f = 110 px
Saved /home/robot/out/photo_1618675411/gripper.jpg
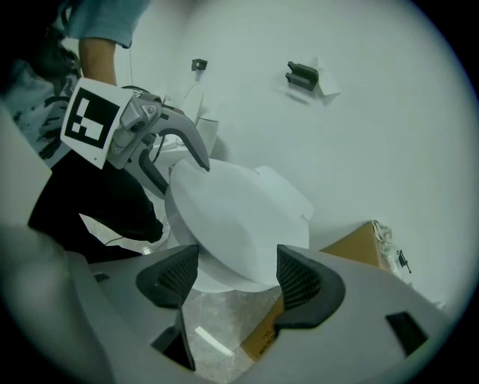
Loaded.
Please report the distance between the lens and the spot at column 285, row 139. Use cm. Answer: 67.1 cm
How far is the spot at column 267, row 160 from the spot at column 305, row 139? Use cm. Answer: 30.8 cm
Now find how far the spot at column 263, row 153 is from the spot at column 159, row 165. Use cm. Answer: 78.2 cm
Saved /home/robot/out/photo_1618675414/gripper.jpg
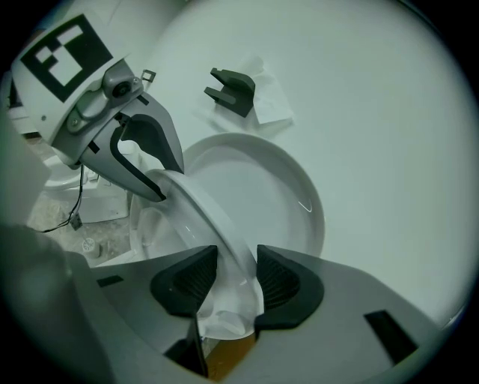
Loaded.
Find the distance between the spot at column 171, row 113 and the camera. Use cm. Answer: 54.1 cm
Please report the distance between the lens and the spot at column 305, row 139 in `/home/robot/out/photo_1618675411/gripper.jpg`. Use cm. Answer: 58.7 cm
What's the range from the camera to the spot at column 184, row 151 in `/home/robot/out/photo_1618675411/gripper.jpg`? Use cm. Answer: 75.2 cm
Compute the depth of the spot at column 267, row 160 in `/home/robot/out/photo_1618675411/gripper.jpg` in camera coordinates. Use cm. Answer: 81.3 cm
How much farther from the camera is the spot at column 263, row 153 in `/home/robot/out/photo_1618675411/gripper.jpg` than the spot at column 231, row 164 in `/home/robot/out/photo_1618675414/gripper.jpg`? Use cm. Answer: 59.4 cm
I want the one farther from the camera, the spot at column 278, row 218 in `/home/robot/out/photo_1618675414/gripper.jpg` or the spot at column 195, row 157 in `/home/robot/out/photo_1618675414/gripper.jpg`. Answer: The spot at column 195, row 157 in `/home/robot/out/photo_1618675414/gripper.jpg`
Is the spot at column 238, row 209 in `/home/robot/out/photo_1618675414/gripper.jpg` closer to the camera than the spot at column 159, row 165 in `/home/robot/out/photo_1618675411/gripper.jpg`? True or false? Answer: True
